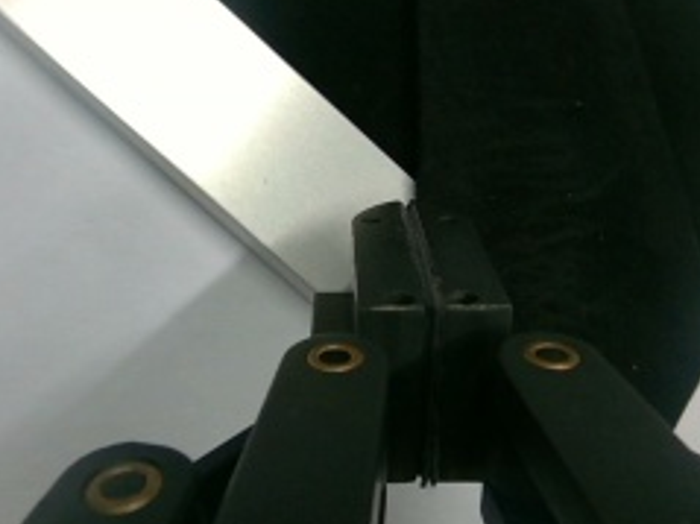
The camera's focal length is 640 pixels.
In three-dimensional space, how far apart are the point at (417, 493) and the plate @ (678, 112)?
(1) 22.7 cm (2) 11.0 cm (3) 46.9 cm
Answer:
2
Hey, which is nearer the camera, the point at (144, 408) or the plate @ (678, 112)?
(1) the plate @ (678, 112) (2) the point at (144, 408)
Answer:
2
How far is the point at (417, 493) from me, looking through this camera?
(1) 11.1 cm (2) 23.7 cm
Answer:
1
